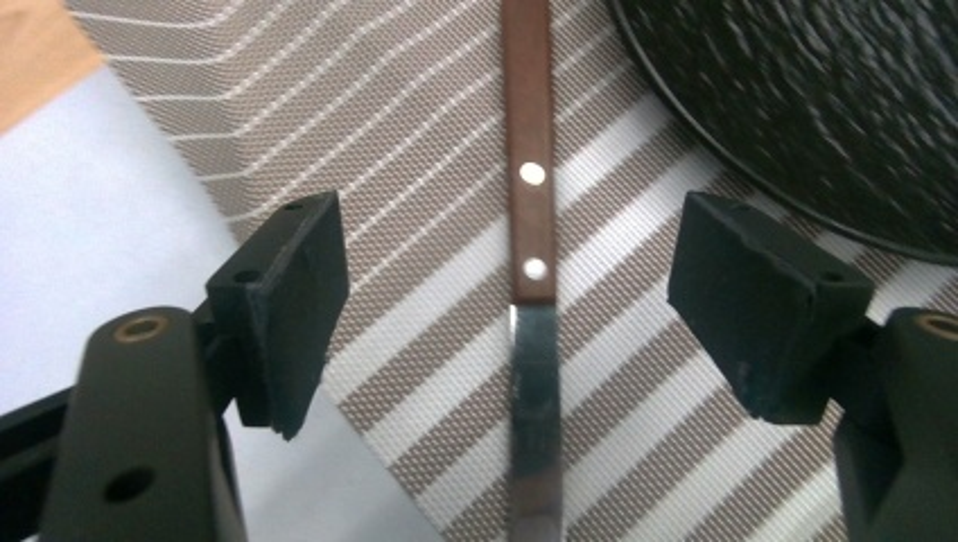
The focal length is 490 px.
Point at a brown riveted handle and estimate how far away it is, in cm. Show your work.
Location: (527, 41)
Edge pixels: (507, 152), (552, 151)
Size in the image = √((552 − 507)² + (152 − 151)²) = 45 px
Actual size ≈ 1.4 cm
Distance = focal length × actual size / size in the image = 490 × 1.4 / 45 = 15.2 cm
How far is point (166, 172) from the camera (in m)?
0.155
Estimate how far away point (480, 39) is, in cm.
15.8
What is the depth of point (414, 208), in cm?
15.0
